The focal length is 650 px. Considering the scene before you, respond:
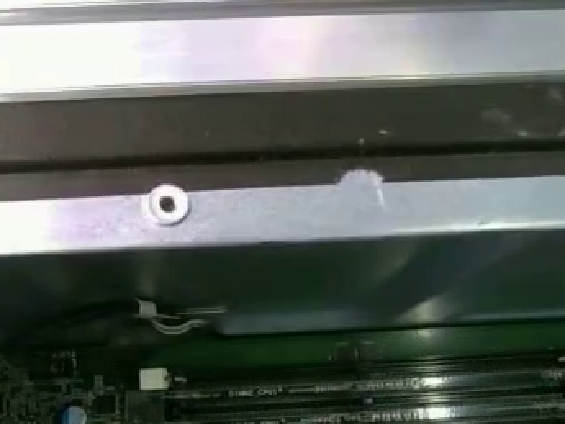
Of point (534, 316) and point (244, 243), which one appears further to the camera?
point (534, 316)

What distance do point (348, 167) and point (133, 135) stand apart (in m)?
0.026

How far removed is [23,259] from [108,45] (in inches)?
8.42

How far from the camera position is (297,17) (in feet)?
0.938

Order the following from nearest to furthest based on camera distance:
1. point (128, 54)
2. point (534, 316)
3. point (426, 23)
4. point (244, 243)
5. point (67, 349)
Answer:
point (244, 243), point (67, 349), point (534, 316), point (128, 54), point (426, 23)

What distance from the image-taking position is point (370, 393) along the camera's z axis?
219 mm

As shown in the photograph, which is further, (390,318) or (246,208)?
(390,318)

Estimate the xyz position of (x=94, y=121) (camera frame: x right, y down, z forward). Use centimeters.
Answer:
(-2.2, -1.1, 7.5)

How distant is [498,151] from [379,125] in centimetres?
1.5

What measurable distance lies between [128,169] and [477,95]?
43 millimetres

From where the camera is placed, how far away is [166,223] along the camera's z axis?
0.243 ft

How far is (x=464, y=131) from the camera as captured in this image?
0.269ft

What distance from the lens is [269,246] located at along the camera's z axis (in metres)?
0.076

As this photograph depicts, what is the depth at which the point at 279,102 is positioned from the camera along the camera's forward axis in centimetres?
8.0

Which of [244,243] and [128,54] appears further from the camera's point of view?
[128,54]

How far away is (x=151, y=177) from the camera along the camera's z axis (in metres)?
0.076

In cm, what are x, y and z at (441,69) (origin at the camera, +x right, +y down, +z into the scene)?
(6.4, -5.8, 28.7)

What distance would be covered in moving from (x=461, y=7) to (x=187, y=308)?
0.627 feet

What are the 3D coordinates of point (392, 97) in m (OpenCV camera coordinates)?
(0.013, -0.014, 0.082)

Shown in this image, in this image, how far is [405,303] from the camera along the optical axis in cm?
19.3

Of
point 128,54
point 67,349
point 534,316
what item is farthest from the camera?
point 128,54

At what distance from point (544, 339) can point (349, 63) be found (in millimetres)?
132

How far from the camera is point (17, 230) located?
71mm
